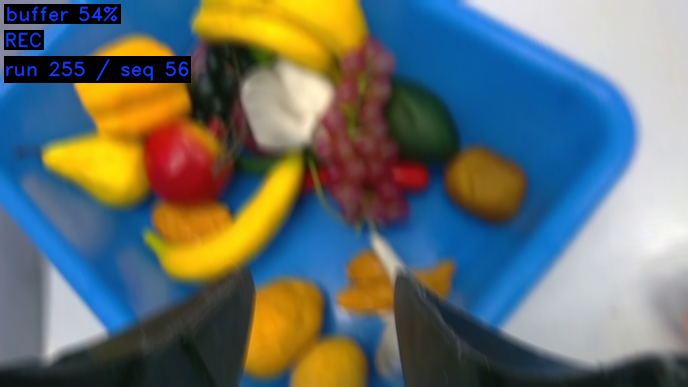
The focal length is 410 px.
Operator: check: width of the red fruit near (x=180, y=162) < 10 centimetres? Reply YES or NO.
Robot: YES
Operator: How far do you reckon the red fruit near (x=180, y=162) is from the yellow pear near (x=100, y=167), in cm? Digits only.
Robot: 8.2
